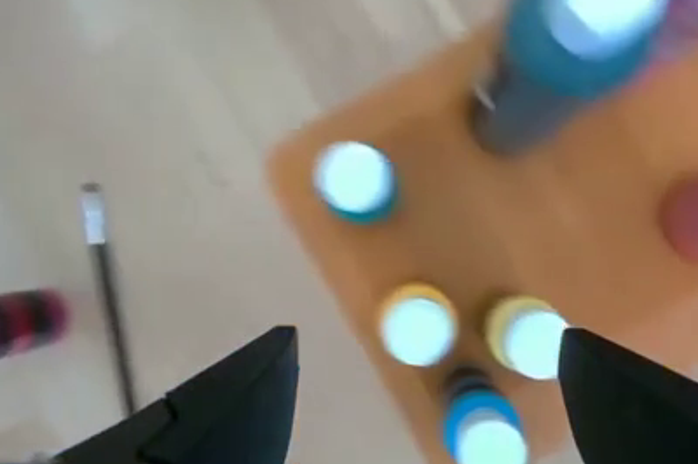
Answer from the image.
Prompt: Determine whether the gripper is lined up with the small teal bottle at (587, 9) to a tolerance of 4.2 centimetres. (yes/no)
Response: No.

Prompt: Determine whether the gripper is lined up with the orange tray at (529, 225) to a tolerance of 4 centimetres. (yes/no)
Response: No.

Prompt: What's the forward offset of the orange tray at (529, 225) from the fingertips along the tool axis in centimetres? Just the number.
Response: 20.9

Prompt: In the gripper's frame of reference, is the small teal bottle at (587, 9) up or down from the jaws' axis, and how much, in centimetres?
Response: 6.5 up

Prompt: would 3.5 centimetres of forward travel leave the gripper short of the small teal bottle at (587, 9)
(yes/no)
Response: Yes.

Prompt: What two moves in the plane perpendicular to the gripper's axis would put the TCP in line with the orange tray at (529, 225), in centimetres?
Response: 7.2 right and 4.1 down

